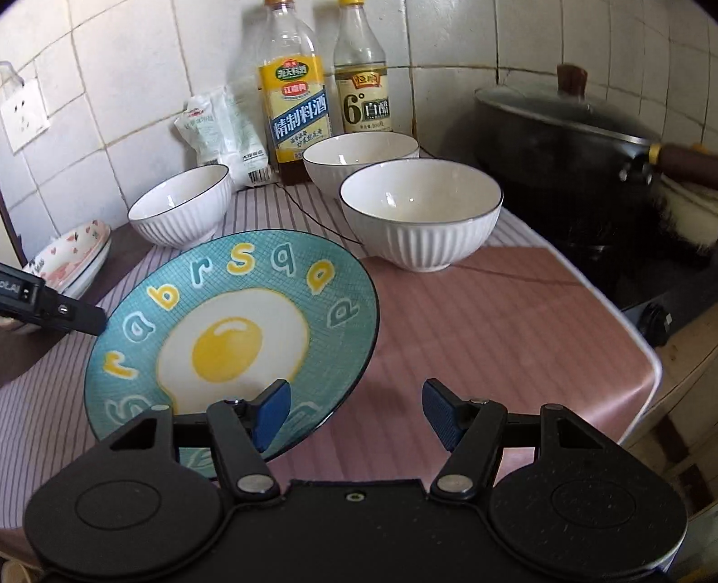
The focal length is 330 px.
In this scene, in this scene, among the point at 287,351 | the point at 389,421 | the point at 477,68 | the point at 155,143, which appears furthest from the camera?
the point at 477,68

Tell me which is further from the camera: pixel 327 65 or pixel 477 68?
pixel 477 68

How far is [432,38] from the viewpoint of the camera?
376 mm

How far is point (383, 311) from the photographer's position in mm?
224

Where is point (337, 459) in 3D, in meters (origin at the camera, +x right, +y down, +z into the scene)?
(-0.011, 0.082, 0.150)

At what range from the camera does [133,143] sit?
359 millimetres

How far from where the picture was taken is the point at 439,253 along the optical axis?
0.209 m

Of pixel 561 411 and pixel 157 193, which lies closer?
pixel 561 411

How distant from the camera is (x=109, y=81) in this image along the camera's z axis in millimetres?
288

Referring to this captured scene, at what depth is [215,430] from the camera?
0.242ft

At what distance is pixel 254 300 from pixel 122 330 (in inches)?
4.17

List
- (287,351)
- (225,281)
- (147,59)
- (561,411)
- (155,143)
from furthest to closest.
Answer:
(155,143) → (147,59) → (225,281) → (287,351) → (561,411)

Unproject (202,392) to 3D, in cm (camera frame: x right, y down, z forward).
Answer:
(-9.3, 5.9, 17.9)

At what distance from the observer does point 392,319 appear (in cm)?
21.8

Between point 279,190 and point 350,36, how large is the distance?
8.52 inches

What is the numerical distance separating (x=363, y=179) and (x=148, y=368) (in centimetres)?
21.6

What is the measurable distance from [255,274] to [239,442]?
0.196 metres

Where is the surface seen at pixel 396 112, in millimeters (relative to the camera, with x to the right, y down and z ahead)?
(55, -264, 443)

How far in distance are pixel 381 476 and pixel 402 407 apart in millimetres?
40

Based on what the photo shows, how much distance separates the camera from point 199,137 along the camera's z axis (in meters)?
0.356

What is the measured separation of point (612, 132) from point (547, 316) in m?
0.200

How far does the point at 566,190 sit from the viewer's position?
0.283 meters
